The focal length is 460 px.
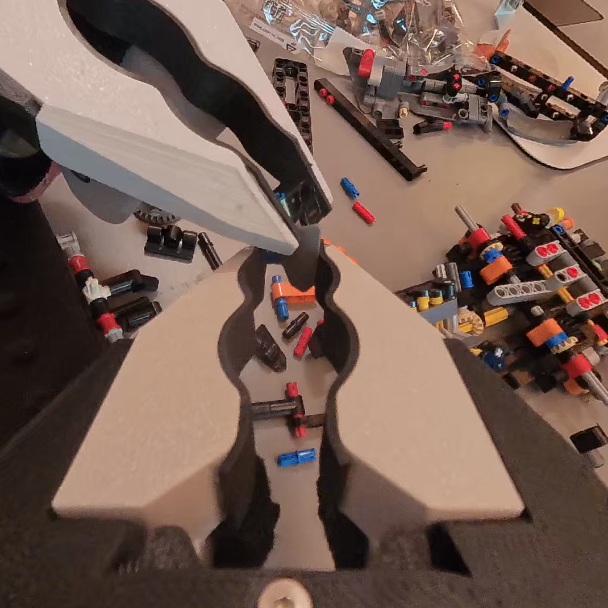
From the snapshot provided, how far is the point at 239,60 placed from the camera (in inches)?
4.81

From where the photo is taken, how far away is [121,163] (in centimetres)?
10.2

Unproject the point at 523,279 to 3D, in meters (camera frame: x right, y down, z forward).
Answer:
(0.117, -0.013, 0.250)

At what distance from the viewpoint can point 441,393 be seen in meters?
0.083

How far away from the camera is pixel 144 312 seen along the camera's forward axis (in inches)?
7.91

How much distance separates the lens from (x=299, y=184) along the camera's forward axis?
12.5 centimetres

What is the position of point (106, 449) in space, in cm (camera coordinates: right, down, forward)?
(-3.1, 2.2, 7.0)

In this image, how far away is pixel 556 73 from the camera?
41.0 cm

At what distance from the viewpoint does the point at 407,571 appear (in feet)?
0.177

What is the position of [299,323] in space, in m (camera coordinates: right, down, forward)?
(-0.003, 0.009, 0.220)

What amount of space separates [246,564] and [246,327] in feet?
0.374

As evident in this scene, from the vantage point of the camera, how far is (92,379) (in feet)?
0.271

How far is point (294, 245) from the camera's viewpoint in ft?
0.389
